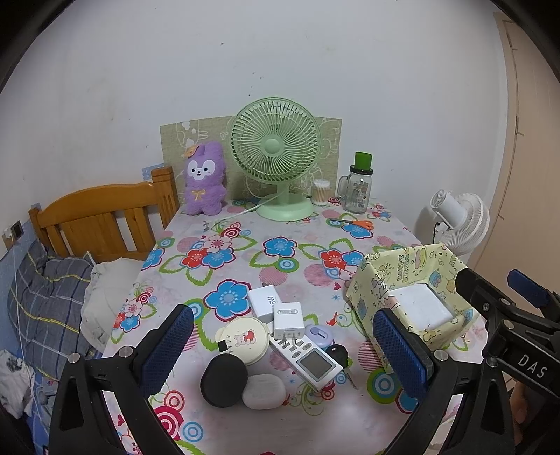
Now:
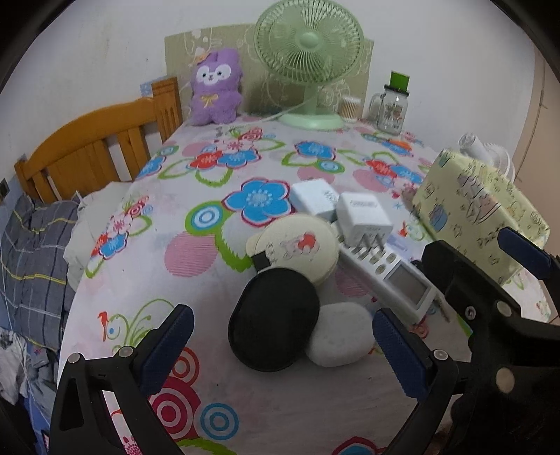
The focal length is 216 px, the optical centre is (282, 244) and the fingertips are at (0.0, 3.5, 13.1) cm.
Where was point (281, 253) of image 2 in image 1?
[234, 342]
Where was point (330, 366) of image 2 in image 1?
[256, 409]
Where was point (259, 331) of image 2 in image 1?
[215, 386]
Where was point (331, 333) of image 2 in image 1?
[254, 391]
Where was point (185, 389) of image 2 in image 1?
[175, 413]
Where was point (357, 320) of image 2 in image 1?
[272, 385]
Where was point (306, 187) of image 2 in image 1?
[258, 293]
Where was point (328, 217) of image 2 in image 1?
[267, 318]
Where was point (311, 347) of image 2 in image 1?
[242, 397]
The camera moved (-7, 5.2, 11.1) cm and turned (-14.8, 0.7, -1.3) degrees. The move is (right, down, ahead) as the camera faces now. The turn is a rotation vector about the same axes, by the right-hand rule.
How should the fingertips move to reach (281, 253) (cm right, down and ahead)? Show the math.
In image 1: (234, 342)
Lens distortion: too large to triangulate
Estimated depth: about 18.0 cm
Right of the camera = (x - centre x) * depth / focal length = (281 - 282) * 18.0 / 216 = -0.1 cm
Down from the camera = (y - centre y) * depth / focal length = (253 - 244) * 18.0 / 216 = 0.8 cm
Offset = (right, down, depth) - fingertips = (-0.1, 0.8, 18.0) - (0.0, 3.5, 13.1) = (-0.1, -2.7, 4.9) cm
Between the fingers? no
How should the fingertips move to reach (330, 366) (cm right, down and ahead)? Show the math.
In image 1: (256, 409)
Lens distortion: too large to triangulate
Estimated depth: about 12.7 cm
Right of the camera: about 3.3 cm
Down from the camera: about 8.3 cm
Offset = (right, down, depth) - fingertips = (3.3, 8.3, 12.7) - (0.0, 3.5, 13.1) = (3.3, 4.8, -0.4) cm
Between the fingers? no
